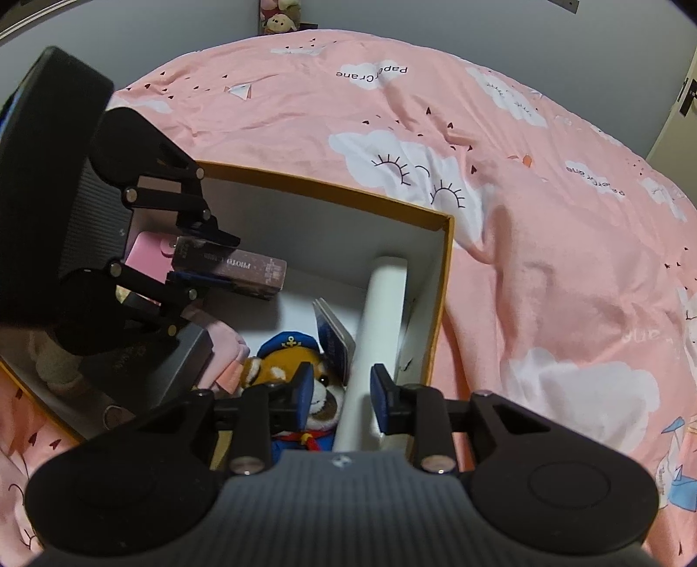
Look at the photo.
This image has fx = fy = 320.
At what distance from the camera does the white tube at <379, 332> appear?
21.6 cm
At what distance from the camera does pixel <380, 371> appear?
13.3 cm
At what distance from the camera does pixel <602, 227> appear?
27.7 cm
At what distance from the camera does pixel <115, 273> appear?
13.9 cm
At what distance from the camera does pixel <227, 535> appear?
3.5 cm
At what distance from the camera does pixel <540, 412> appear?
22.8 cm
